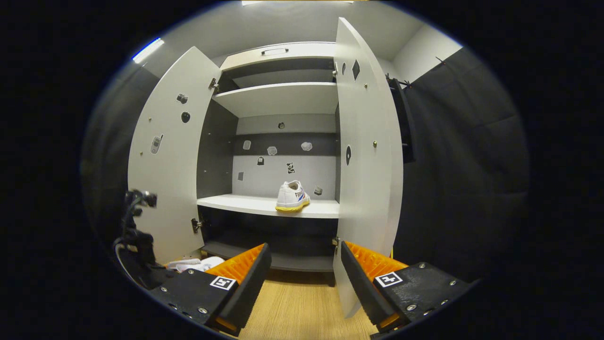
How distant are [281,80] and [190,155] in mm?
551

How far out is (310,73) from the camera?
1.769ft

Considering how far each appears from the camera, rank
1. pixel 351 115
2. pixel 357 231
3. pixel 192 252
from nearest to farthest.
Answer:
pixel 357 231
pixel 351 115
pixel 192 252

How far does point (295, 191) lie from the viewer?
40.0 centimetres

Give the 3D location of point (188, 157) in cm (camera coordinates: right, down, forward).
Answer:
(-38.1, -6.1, 39.6)

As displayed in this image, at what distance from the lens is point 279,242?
0.56 metres

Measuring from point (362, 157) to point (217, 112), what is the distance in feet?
2.00

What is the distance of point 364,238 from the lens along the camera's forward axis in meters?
0.18

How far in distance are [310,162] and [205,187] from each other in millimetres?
467

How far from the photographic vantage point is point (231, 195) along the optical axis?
63.8 cm

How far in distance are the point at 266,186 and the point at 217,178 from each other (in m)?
0.23

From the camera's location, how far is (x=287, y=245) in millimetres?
532

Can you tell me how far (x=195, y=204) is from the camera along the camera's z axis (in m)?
0.43

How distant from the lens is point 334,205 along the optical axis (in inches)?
19.70

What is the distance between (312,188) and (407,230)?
2.337 feet

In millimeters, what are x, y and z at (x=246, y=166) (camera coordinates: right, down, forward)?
(-274, -38, 700)

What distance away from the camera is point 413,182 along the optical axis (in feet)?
2.47

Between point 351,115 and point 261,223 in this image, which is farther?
point 261,223

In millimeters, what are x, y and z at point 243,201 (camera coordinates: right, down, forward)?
(-217, 117, 518)

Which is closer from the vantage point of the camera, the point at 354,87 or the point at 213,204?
the point at 354,87

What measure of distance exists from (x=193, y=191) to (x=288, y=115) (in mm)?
568

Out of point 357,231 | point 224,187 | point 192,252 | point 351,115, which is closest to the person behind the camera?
point 357,231
